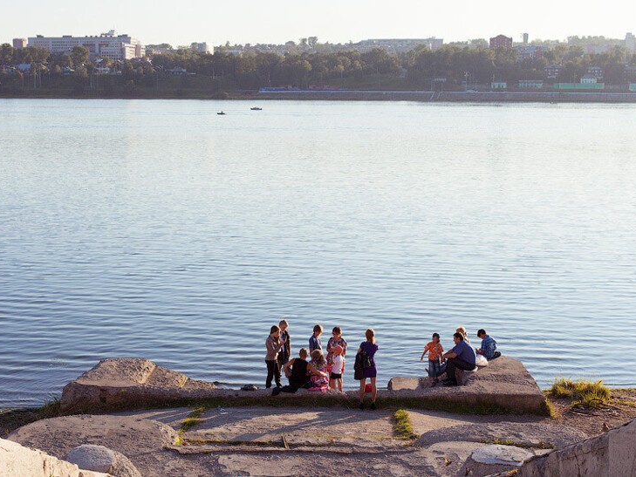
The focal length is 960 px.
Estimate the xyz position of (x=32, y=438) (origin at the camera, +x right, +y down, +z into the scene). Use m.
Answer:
(-3.88, 2.72, 12.96)

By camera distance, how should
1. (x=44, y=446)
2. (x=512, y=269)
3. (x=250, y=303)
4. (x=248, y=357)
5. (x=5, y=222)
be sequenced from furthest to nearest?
(x=5, y=222) > (x=512, y=269) > (x=250, y=303) > (x=248, y=357) > (x=44, y=446)

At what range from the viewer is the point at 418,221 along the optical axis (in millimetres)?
41525

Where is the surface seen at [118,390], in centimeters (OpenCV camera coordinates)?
(-320, 243, 1527)

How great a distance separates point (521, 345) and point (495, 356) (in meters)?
5.67

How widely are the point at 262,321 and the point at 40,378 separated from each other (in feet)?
21.0

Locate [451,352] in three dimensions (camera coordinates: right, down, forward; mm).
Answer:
(2304, 1973, 16545)

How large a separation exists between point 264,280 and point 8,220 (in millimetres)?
16012

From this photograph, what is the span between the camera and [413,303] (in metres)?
26.4

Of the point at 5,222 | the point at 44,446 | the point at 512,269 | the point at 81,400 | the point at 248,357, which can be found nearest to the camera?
the point at 44,446

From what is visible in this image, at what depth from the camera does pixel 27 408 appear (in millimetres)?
17342

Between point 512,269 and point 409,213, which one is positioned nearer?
point 512,269

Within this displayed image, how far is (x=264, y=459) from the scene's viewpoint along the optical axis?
40.9 feet

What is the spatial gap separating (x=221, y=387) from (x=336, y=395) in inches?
106

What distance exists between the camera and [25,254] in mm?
32629

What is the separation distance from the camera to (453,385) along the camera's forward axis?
1662 cm

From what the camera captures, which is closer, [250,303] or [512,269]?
[250,303]

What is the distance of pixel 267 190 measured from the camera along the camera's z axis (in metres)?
52.5

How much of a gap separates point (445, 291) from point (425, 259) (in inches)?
204

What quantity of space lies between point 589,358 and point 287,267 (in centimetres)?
1186

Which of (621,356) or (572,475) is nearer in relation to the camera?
(572,475)

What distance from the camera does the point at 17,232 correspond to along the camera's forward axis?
3720cm

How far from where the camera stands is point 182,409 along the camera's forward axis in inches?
594
